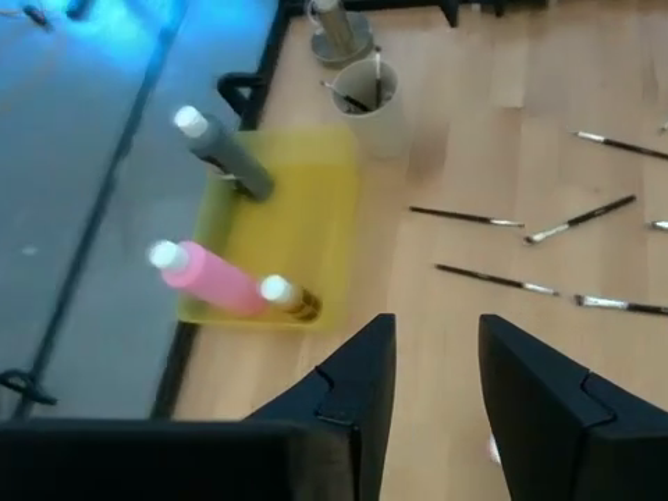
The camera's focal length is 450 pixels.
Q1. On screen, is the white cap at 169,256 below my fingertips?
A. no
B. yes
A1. A

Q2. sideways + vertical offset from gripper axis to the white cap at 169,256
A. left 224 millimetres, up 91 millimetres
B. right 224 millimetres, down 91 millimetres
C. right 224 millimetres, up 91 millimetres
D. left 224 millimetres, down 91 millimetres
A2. D

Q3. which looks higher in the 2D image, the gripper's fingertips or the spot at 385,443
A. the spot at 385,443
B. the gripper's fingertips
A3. B

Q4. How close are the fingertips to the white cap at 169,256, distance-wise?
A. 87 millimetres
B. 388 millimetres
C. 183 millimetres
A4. B

